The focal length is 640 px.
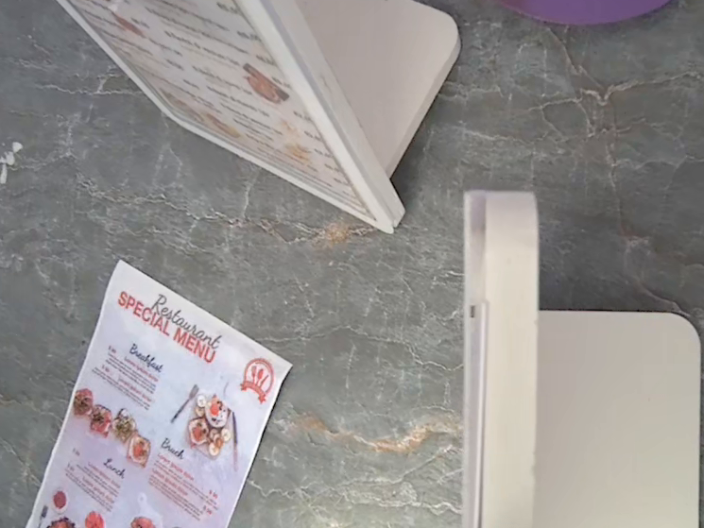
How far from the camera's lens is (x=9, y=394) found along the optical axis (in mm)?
452

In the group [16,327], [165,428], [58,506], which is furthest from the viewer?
[16,327]

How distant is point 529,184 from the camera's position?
309mm

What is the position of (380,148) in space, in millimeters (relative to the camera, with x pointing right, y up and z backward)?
(17, 53, -330)

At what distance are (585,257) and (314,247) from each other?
5.76 inches

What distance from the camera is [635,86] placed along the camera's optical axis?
293 millimetres

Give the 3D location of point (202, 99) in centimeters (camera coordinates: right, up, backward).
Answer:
(-6.8, 7.2, -32.8)

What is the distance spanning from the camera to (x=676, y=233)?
276 millimetres

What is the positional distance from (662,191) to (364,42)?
0.17 meters

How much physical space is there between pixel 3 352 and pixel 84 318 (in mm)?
76

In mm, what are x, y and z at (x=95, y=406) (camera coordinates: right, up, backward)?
(-158, -86, -417)

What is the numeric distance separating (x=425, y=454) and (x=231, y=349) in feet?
0.42

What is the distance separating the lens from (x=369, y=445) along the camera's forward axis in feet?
1.08

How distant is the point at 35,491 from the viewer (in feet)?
1.42

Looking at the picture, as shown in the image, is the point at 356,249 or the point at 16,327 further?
the point at 16,327

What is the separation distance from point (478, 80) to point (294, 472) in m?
0.22

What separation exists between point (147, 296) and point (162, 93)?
11.3 cm

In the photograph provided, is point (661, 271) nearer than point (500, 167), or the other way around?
point (661, 271)

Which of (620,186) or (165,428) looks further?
(165,428)

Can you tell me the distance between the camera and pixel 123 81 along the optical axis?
17.06 inches

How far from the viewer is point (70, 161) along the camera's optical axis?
44.7 centimetres

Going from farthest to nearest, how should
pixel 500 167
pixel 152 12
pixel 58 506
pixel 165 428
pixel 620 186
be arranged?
pixel 58 506 > pixel 165 428 > pixel 500 167 > pixel 620 186 > pixel 152 12

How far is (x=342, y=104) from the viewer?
24.8 cm
